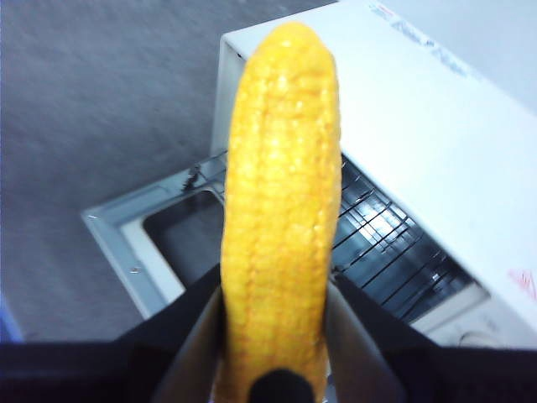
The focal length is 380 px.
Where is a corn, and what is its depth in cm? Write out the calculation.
Pixel: (282, 210)
Opposite edges: (224, 210), (338, 217)
Apparent size = sqrt((338 - 224)^2 + (217 - 210)^2) = 114 px
Real size: about 3.2 cm
Distance = focal length * real size / apparent size = 380 * 3.2 / 114 = 10.7 cm
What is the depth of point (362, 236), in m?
0.41
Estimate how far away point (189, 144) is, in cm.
53.1
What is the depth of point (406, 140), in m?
0.31
